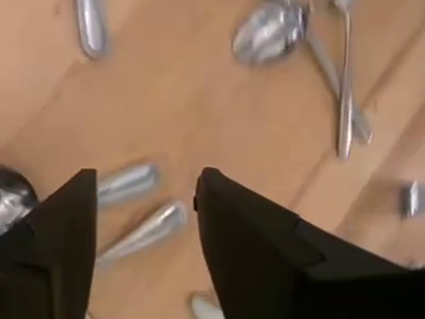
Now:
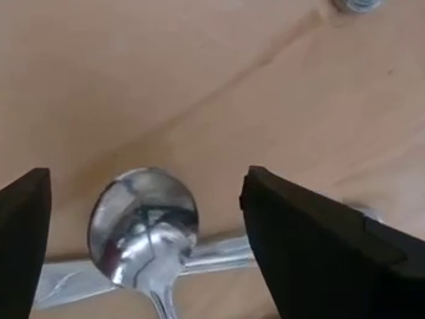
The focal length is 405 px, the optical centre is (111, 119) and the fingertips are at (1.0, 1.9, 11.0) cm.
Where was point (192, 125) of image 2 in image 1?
[23, 138]
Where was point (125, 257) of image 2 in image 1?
out of view
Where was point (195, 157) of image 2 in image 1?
[31, 155]
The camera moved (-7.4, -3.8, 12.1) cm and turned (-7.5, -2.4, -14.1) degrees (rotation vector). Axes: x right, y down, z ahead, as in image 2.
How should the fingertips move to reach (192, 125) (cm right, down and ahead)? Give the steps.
Same point in image 1: (23, 138)
Lens distortion: small
Corrected for the turn = (23, 138) rotated by (7.5, 2.4, 14.1) degrees = (45, 66)
Parallax in x = 45 - 192 = -147 px
Pixels from centre = 45 - 111 = -66 px
Depth = (focal length · move right - pixels from centre · move ahead) / parallax = (405 · (-7.4) - (-66) · 12.1) / (-147) = (-2997 - (-798.6)) / (-147) = -2198.4 / (-147) = 15.0 cm
Right of the camera = (x - centre x) · depth / focal length = (192 - 111) · 15.0 / 405 = 3.0 cm
Down from the camera = (y - centre y) · depth / focal length = (125 - 119) · 15.0 / 405 = 0.2 cm
From the fingertips = (right, down, depth) - fingertips = (3.0, 0.2, 15.0) - (1.0, 1.9, 11.0) = (2.0, -1.7, 4.0) cm
If I closed now, would that point be between the fingertips? no
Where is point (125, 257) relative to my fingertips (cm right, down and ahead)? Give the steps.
Same point in image 1: out of view, so can't triangulate
Depth by eye ≈ 13.5 cm
Right of the camera = (x - centre x) · depth / focal length = (125 - 111) · 13.5 / 405 = 0.5 cm
Down from the camera = (y - centre y) · depth / focal length = (257 - 119) · 13.5 / 405 = 4.6 cm
From the fingertips = (right, down, depth) - fingertips = (0.5, 4.6, 13.5) - (1.0, 1.9, 11.0) = (-0.5, 2.7, 2.5) cm
If I closed now, would that point be between the fingertips? no
